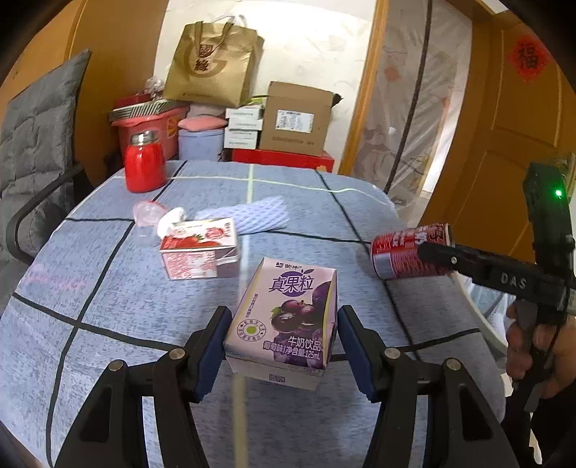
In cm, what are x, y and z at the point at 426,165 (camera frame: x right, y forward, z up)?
(96.2, 121.0, 59.0)

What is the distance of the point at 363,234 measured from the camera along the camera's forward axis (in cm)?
31.1

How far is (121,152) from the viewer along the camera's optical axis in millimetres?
594

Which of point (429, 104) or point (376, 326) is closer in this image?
point (376, 326)

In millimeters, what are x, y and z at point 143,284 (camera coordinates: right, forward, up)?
(-136, 180, -31)

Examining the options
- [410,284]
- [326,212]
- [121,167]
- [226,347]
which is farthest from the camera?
[121,167]

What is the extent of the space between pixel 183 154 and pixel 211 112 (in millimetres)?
246

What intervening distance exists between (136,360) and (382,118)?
1.44 metres

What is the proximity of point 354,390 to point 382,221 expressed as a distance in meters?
0.29

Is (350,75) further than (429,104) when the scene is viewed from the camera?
No

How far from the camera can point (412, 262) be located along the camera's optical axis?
186mm

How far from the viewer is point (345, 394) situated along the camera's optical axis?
0.13 meters

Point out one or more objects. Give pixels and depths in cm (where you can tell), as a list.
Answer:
- strawberry milk carton [200,252]: 18.2 cm
- clear plastic cup [147,212]
- white foam fruit net [259,215]
- red jar [143,166]: 29.8 cm
- blue checked tablecloth [107,295]: 15.9 cm
- paper bag [212,61]

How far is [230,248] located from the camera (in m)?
0.19

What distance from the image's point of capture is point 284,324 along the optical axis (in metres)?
0.11

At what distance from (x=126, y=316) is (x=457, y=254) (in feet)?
0.91

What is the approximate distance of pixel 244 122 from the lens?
0.67 m

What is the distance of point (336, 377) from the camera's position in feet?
0.47
